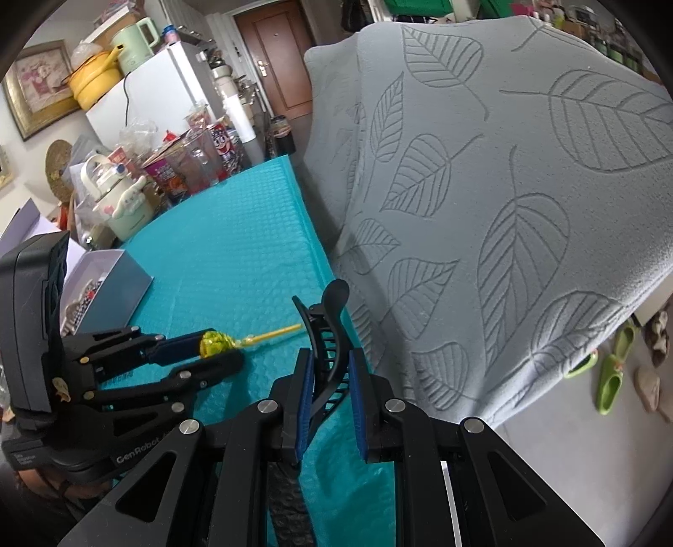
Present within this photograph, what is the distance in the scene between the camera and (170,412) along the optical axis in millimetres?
96

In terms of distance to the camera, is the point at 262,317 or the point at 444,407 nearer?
the point at 262,317

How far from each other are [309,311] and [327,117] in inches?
27.21

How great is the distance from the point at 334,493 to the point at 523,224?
0.227 meters

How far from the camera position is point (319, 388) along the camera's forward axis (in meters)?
0.111

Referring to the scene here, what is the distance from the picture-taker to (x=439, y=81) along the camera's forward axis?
196mm

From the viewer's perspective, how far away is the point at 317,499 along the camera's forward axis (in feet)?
0.346

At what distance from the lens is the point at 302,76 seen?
2.765 m

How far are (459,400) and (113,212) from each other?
1.981 feet

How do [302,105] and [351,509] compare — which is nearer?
[351,509]

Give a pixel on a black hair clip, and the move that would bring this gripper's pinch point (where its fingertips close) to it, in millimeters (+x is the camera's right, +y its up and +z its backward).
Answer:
(329, 337), offset (-2, 10, -5)

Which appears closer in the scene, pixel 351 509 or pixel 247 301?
pixel 351 509

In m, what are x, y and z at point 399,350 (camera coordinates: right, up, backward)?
(0.093, -0.086, -0.338)

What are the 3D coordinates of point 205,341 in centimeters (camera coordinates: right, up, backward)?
(-8.7, -3.8, -16.4)

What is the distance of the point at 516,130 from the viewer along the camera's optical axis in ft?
0.472

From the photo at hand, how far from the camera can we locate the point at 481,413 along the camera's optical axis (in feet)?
0.725

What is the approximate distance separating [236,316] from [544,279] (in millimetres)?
247

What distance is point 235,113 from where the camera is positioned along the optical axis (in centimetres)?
48.7
